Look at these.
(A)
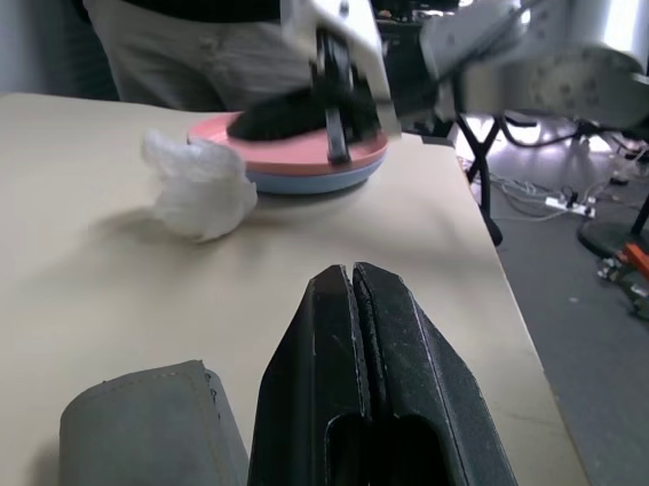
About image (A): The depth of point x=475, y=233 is 0.361 m.
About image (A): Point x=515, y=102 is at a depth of 0.258 m.
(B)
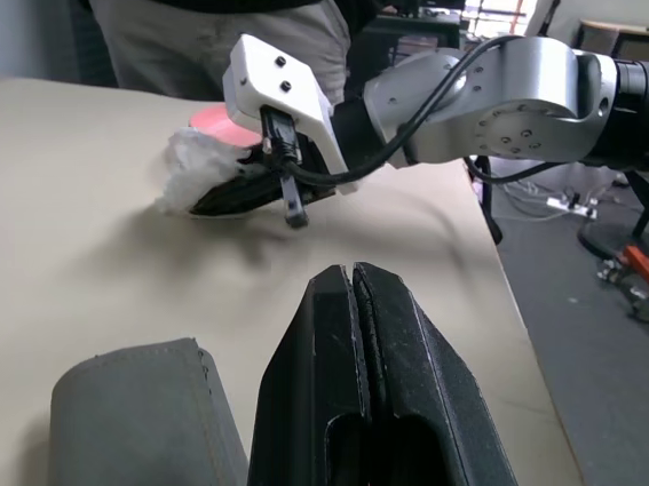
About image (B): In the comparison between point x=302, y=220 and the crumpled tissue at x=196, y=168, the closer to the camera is point x=302, y=220.
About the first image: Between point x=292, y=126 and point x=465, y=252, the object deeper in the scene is point x=465, y=252.
